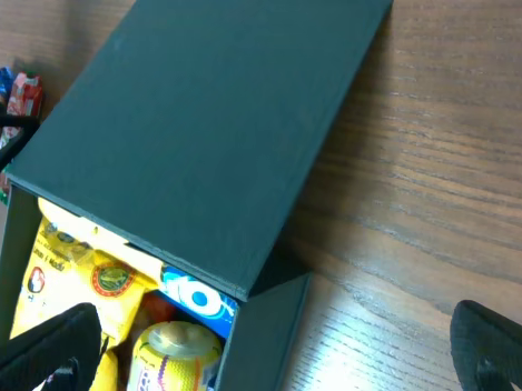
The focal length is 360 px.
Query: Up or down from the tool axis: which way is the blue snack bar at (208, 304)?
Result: Move down.
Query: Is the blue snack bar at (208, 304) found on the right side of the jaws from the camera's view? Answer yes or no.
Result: no
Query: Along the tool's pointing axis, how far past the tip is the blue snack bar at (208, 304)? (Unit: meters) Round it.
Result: Something like 0.10 meters.
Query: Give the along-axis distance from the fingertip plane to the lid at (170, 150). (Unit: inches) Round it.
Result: 5 inches ahead.
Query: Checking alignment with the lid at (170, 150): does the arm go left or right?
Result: Hmm, left.
